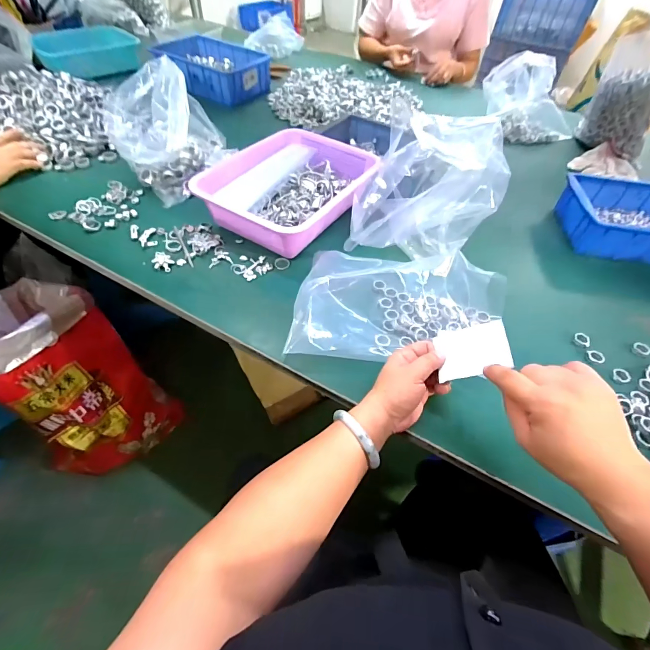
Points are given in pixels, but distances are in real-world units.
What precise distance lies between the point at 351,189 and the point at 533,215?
719mm

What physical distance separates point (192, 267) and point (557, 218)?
2.278 feet

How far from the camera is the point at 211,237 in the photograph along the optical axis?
1.924 feet

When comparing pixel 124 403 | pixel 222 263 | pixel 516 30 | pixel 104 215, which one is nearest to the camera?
pixel 222 263

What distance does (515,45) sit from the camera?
2.157 m

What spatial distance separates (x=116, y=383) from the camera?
915 millimetres

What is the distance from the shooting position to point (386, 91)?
1.004 m

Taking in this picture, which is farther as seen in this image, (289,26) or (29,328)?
(289,26)

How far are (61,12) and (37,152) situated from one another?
710mm

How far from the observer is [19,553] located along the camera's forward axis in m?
0.896

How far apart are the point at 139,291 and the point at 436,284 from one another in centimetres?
41.6

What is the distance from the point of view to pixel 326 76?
1061 millimetres

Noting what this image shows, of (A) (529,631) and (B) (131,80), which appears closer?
(A) (529,631)

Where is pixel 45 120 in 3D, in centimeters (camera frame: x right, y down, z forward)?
(-56.8, -41.7, 71.2)

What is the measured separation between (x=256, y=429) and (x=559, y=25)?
2.723m

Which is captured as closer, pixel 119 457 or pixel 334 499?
pixel 334 499

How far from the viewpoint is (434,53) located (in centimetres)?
121.0

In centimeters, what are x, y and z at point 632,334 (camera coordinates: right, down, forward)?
(46.0, 1.4, 52.2)

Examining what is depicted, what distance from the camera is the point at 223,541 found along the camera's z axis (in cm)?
25.8

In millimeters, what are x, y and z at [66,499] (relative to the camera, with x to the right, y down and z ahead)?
(-714, 483, 967)

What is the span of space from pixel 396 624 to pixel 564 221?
2.414ft

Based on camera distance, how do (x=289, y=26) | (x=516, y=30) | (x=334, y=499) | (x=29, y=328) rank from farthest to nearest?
(x=516, y=30) → (x=289, y=26) → (x=29, y=328) → (x=334, y=499)

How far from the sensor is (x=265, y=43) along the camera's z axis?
1.195m
